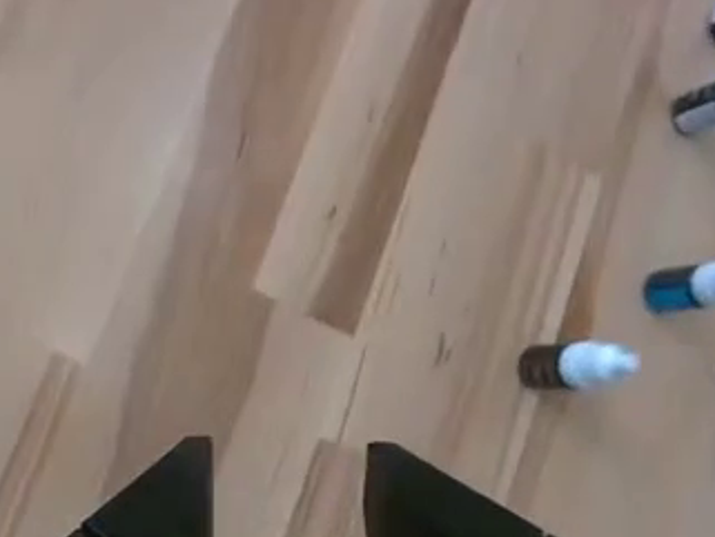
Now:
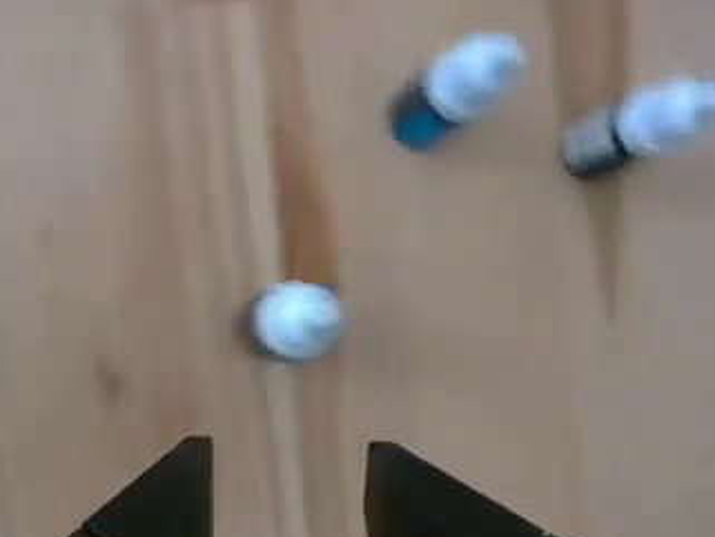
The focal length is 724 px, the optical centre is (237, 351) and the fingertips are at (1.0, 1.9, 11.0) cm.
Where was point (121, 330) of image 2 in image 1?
[458, 324]
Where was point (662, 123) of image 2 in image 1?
out of view
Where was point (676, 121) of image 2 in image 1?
out of view
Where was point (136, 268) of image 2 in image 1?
[482, 293]
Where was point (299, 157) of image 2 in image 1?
[588, 279]
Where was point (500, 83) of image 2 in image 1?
out of view
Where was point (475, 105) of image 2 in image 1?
out of view
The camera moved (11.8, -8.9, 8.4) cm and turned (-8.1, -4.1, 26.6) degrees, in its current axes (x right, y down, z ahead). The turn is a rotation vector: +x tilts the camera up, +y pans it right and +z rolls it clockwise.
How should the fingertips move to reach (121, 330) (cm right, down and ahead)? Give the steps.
Match in image 1: (458, 324)
Lens distortion: small
Corrected for the turn = (458, 324) rotated by (8.1, 4.1, -26.6) degrees = (459, 108)
Shift in x = 459 - 121 = 338 px
Pixels from centre = 459 - 237 = 222 px
Depth = (focal length * move right - pixels from centre * move ahead) / shift = (724 * 11.8 - 222 * 8.4) / 338 = (8543.2 - 1864.8) / 338 = 6678.4 / 338 = 19.8 cm
Right of the camera = (x - centre x) * depth / focal length = (121 - 237) * 19.8 / 724 = -3.2 cm
Down from the camera = (y - centre y) * depth / focal length = (330 - 351) * 19.8 / 724 = -0.6 cm
Offset = (right, down, depth) - fingertips = (-3.2, -0.6, 19.8) - (1.0, 1.9, 11.0) = (-4.2, -2.5, 8.8) cm
If I closed now, would that point be between the fingertips? no
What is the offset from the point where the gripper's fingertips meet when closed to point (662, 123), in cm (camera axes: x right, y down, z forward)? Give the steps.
Match in image 1: out of view, so can't triangulate
Depth ≈ 19.0 cm
Right of the camera = (x - centre x) * depth / focal length = (662 - 237) * 19.0 / 724 = 11.2 cm
Down from the camera = (y - centre y) * depth / focal length = (123 - 351) * 19.0 / 724 = -6.0 cm
Offset = (right, down, depth) - fingertips = (11.2, -6.0, 19.0) - (1.0, 1.9, 11.0) = (10.2, -7.9, 8.0) cm
If I closed now, would that point be between the fingertips? no
